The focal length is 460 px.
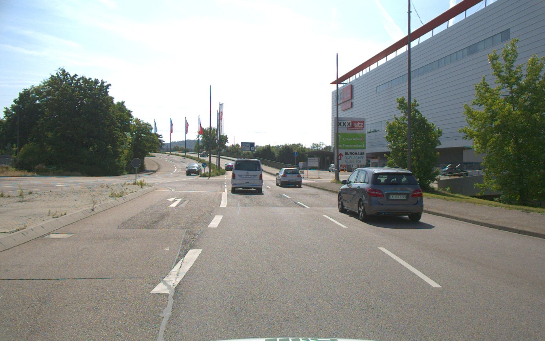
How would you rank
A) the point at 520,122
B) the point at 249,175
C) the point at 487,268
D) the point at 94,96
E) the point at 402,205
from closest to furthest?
the point at 487,268
the point at 402,205
the point at 520,122
the point at 249,175
the point at 94,96

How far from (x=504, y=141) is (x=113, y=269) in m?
22.1

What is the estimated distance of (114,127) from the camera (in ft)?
237

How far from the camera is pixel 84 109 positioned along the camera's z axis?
227 feet

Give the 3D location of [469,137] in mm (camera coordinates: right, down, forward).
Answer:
(9882, -1484, 23468)

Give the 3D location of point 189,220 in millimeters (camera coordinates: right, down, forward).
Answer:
(-2417, 1373, 12645)

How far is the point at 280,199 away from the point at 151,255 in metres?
13.5

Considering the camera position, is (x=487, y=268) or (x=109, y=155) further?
(x=109, y=155)

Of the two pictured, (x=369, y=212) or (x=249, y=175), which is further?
(x=249, y=175)

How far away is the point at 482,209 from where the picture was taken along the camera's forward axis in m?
15.3

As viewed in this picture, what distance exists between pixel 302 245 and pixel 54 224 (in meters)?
5.88

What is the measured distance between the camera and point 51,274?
630 cm

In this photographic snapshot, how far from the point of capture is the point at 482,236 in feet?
34.0

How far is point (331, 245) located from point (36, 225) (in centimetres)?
630

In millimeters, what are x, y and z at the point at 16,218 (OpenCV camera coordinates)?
(-6146, 1143, 10824)

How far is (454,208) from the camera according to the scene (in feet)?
51.5

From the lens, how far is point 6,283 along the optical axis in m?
5.69

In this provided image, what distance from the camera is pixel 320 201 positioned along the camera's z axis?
19.7m

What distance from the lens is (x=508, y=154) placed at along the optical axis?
23.4 meters

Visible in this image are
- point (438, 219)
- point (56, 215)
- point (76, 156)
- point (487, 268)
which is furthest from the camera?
point (76, 156)

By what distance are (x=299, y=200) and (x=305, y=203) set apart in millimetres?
1303

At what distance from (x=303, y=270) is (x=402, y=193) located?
6.62m
